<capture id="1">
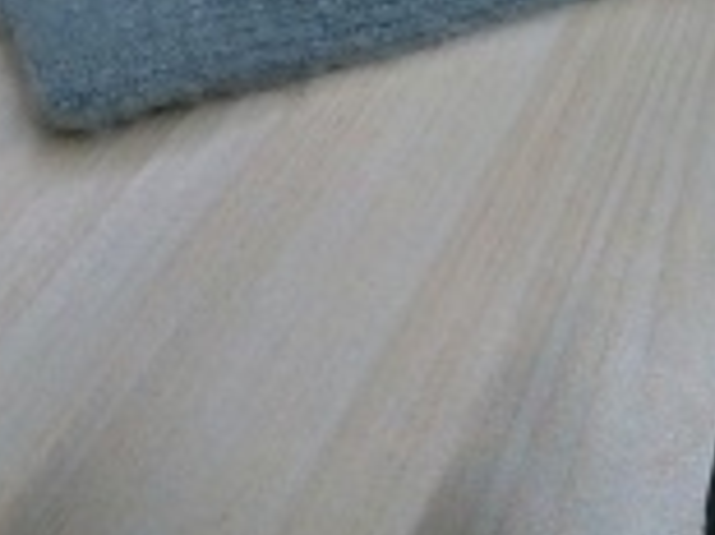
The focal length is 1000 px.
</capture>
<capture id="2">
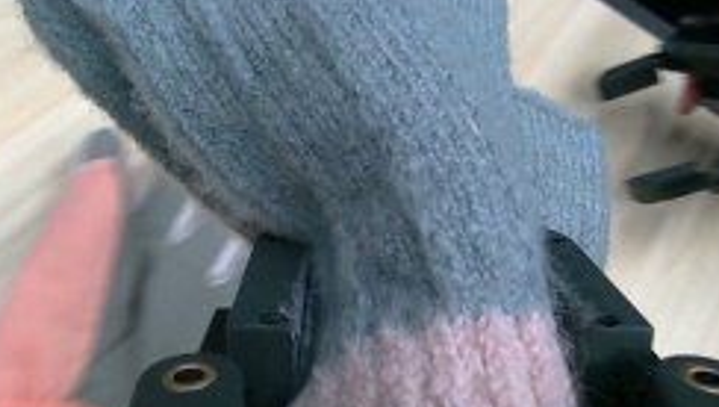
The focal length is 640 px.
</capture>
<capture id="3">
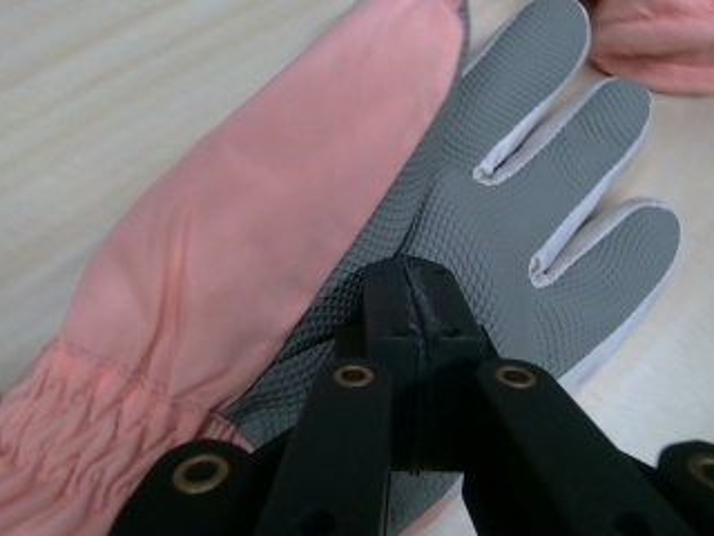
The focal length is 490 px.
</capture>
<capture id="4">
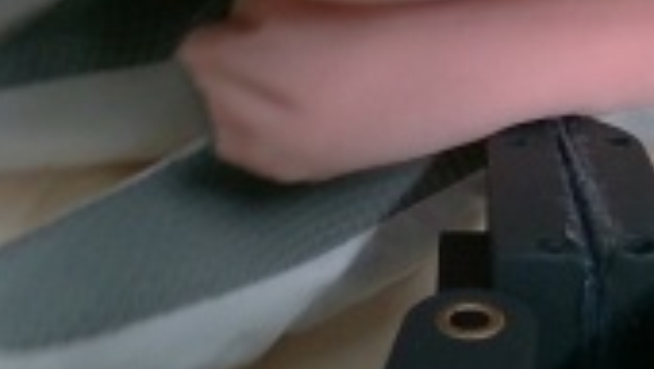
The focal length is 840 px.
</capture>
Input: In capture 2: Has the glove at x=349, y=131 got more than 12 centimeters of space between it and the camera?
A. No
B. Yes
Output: A
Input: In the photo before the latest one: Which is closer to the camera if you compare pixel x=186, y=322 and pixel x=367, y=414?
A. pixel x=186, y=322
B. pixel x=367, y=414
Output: B
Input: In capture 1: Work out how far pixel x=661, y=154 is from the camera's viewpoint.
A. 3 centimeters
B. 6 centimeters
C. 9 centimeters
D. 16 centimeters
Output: D
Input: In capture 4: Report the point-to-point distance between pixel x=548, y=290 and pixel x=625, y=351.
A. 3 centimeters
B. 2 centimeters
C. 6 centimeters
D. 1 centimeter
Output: D
